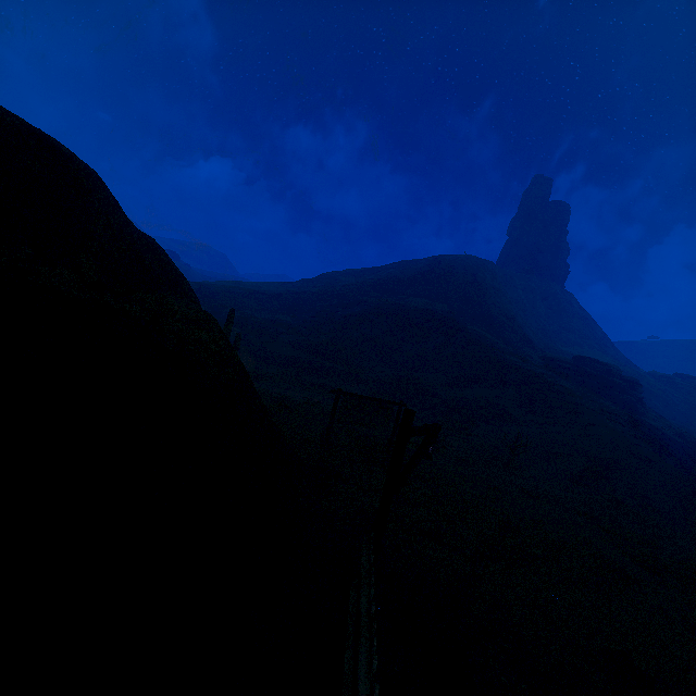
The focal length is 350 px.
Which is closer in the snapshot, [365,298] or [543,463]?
[543,463]

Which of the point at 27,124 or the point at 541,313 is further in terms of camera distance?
the point at 541,313

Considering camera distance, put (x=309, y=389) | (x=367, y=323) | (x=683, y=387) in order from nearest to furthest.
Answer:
(x=309, y=389) < (x=367, y=323) < (x=683, y=387)

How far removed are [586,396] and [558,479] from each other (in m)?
16.8

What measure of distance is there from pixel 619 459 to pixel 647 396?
43.5m

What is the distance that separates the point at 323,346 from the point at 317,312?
1084cm

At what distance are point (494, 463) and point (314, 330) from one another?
2514 centimetres

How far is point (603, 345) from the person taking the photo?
254 feet

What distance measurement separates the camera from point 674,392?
61219 millimetres

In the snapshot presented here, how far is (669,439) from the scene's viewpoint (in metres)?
31.7

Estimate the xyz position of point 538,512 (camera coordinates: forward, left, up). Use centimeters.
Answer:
(1227, -673, -581)

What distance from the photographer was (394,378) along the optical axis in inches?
1203

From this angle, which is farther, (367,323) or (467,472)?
(367,323)

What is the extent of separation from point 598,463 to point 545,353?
29018 mm

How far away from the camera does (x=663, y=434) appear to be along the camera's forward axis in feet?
107

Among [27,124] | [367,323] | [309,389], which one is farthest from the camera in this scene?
[367,323]

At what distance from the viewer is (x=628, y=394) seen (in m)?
40.5

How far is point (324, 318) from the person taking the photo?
40969mm

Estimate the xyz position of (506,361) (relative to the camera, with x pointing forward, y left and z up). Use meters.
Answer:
(34.94, -15.89, -1.36)

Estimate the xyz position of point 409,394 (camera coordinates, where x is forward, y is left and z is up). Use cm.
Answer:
(2872, -507, -381)

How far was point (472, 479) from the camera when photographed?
1416 cm

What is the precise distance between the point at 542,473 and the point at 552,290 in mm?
74138

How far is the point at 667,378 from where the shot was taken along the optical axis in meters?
65.7
